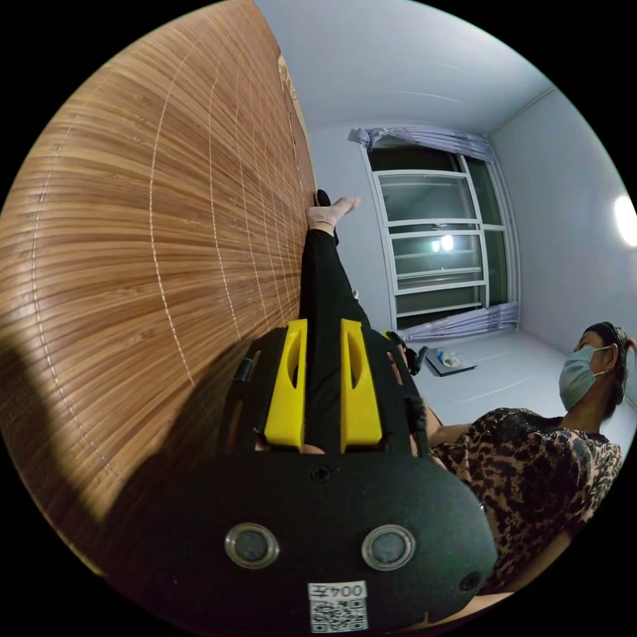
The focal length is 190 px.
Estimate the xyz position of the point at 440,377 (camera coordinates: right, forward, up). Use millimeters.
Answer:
(1447, 1906, -691)

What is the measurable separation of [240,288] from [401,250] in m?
2.887

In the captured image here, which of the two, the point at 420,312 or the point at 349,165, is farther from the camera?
the point at 420,312

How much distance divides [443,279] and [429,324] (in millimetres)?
838

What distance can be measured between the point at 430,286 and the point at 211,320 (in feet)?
10.290

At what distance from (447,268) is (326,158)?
2508mm

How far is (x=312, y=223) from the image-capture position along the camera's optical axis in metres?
0.807

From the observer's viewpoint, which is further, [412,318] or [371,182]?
[412,318]

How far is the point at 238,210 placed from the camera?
0.233 metres

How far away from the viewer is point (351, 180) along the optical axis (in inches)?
90.96

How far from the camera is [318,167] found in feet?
7.458

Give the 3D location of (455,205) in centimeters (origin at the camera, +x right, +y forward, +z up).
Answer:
(218.6, 227.2, 183.2)

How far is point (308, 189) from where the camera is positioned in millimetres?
985

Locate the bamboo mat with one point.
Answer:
(150, 252)

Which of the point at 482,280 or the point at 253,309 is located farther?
the point at 482,280

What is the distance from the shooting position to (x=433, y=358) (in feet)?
7.398

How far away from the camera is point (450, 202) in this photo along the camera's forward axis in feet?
7.479

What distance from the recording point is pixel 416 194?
235.8cm
